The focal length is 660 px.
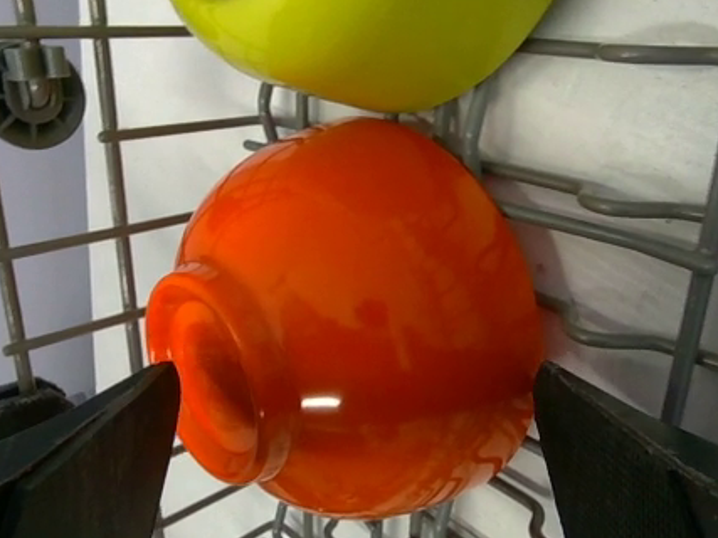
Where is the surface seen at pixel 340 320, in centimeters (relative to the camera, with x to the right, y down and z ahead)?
(-0.4, 1.0, 12.8)

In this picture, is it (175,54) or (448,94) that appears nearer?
(448,94)

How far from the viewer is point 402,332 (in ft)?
0.42

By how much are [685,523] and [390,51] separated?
9.1 centimetres

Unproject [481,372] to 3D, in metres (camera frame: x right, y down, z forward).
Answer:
(0.025, 0.021, 0.133)

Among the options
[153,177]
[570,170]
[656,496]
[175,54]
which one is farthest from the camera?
[153,177]

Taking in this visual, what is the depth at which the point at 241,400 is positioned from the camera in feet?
0.44

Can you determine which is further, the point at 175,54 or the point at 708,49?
the point at 175,54

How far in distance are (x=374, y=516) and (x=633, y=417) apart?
6.6cm

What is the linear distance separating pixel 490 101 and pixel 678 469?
0.308 feet

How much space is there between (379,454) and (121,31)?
13.1cm

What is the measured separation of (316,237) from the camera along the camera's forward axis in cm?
13.2

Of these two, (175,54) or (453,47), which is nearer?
(453,47)

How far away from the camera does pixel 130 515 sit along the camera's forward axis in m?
0.12

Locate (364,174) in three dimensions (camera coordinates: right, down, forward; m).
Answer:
(0.001, -0.020, 0.141)

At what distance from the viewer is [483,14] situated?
12.1 cm

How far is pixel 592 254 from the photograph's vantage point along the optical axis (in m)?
0.14

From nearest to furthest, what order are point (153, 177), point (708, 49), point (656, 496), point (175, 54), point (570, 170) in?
point (656, 496)
point (708, 49)
point (570, 170)
point (175, 54)
point (153, 177)

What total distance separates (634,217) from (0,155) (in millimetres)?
364

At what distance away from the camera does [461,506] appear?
0.20 m

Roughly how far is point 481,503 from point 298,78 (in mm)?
129

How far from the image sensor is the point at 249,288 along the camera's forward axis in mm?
132

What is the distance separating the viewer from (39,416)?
190 mm
